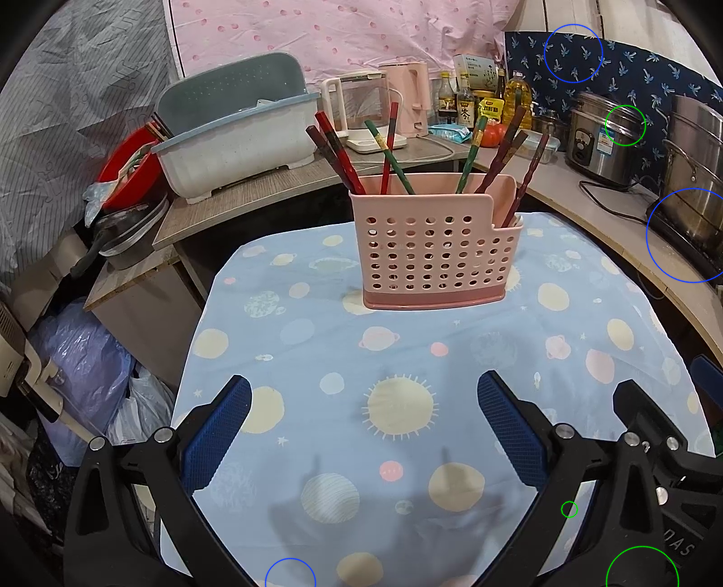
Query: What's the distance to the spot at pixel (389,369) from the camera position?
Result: 0.272m
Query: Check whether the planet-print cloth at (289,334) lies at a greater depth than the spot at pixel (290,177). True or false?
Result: false
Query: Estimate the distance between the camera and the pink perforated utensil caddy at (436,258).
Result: 0.281m
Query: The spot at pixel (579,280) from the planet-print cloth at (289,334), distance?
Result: 0.421m
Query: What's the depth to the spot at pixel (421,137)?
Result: 0.708m
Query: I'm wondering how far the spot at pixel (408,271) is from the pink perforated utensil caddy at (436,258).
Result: 0.035m
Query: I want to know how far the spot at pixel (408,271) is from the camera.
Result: 0.297m
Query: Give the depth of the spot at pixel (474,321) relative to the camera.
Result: 0.305m
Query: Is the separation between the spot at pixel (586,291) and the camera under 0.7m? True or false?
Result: true
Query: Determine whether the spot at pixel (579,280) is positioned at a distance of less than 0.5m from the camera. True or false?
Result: true
